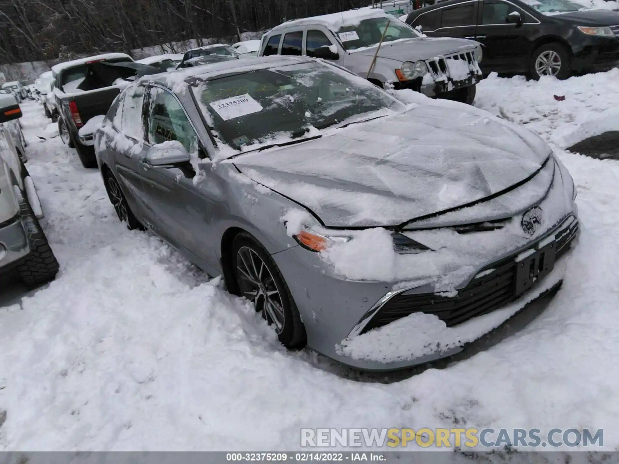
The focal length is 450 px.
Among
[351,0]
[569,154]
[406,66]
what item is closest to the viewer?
[569,154]

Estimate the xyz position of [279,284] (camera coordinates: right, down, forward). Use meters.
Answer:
(-0.16, 0.29, 2.48)

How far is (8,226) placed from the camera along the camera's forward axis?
11.5 ft

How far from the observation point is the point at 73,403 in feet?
8.35

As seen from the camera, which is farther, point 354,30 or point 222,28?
point 222,28

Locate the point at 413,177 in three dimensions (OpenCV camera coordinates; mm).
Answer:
(553, -290, 2426)

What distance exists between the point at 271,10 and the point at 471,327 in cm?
4299

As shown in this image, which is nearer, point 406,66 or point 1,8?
point 406,66

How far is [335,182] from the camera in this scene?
8.13 ft

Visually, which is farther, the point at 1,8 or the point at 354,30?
the point at 1,8

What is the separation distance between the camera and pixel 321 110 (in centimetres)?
337

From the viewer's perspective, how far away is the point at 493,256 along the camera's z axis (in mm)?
2154

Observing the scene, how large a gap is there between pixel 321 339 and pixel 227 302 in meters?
0.97

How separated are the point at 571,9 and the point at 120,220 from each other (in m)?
8.78

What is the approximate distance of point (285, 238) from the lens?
2328 mm

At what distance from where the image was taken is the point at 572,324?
241cm

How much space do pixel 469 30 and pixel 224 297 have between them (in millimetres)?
8129

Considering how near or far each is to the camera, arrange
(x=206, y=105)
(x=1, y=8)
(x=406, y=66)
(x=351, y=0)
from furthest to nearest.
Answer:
(x=1, y=8) > (x=351, y=0) > (x=406, y=66) > (x=206, y=105)

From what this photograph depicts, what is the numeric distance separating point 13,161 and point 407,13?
16.6 metres

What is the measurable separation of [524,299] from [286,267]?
49.6 inches

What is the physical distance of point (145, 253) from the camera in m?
4.18

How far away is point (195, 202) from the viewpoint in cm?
310

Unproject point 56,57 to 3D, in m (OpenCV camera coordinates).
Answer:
(-24.84, -17.09, 44.62)
